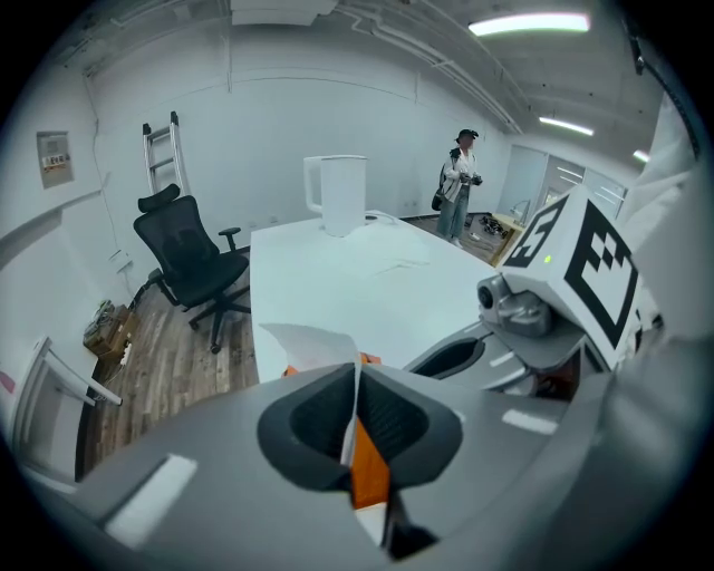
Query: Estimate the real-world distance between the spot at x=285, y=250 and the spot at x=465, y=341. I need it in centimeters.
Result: 45.4 cm
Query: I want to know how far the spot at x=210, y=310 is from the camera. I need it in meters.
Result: 0.983 m
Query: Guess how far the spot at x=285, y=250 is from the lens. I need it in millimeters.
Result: 444 mm
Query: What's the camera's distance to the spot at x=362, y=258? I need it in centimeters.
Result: 40.4 cm
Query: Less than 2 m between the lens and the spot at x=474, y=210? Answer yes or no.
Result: no
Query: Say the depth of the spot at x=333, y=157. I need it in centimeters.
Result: 38.2 cm
